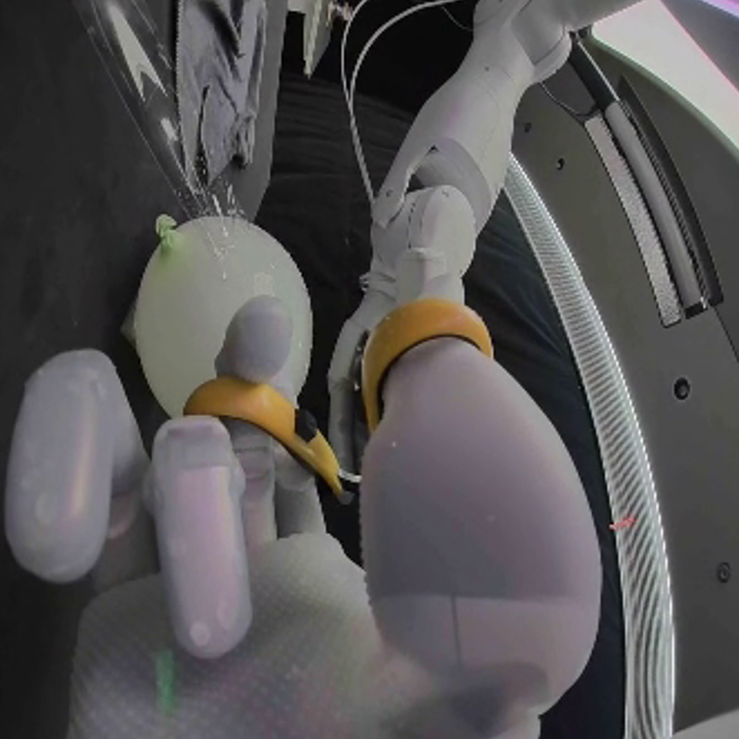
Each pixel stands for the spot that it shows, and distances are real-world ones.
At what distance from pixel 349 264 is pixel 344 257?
1.24 inches

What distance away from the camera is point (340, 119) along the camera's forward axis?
1751 millimetres

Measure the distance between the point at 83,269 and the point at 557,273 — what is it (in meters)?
2.116

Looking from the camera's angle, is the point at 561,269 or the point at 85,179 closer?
the point at 85,179

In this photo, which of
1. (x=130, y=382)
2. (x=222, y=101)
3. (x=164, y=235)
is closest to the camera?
(x=164, y=235)

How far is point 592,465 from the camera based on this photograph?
4.190ft

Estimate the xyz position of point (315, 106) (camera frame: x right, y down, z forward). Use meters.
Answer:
(-0.317, -1.445, 1.750)

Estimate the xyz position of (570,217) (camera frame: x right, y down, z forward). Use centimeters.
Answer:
(127.3, -76.1, 160.3)

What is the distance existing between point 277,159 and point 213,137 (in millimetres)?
1225

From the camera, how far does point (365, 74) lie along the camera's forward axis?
2.023 m

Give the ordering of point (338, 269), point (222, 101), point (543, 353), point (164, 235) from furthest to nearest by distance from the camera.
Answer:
1. point (543, 353)
2. point (338, 269)
3. point (222, 101)
4. point (164, 235)

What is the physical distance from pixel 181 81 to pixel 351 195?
1260 mm

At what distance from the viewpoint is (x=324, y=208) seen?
124.3 centimetres

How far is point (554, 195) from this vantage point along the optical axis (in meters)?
1.725

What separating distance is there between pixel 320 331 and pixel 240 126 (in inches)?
23.96

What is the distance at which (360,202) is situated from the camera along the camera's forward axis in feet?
4.437

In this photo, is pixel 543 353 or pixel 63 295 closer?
pixel 63 295

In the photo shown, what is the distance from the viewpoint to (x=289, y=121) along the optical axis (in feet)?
5.057

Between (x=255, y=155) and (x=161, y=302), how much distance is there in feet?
1.596

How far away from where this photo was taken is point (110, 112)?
0.123 meters

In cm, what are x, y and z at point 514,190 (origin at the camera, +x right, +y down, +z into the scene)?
(114.3, -110.2, 207.6)

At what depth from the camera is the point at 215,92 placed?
0.265 metres

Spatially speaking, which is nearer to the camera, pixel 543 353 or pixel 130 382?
pixel 130 382
